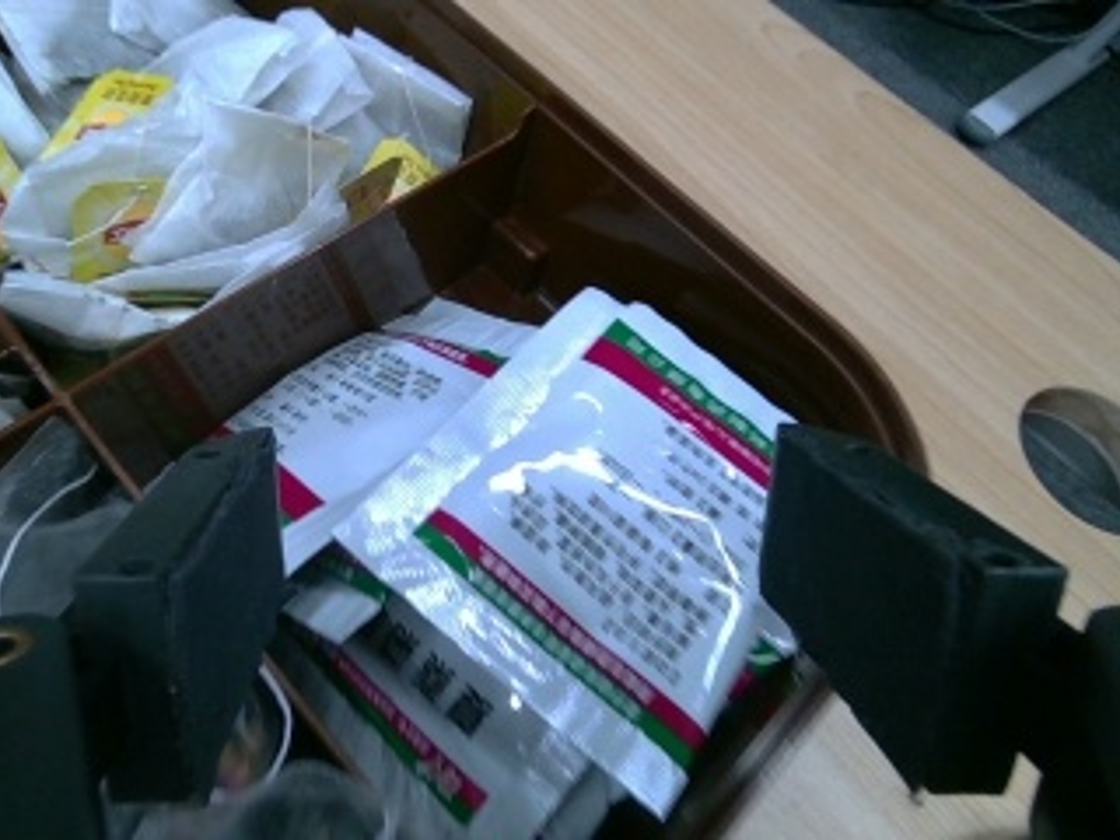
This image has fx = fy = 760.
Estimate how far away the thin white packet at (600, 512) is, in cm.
13.3
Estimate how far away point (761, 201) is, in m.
0.263
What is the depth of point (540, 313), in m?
0.218
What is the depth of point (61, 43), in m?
0.188
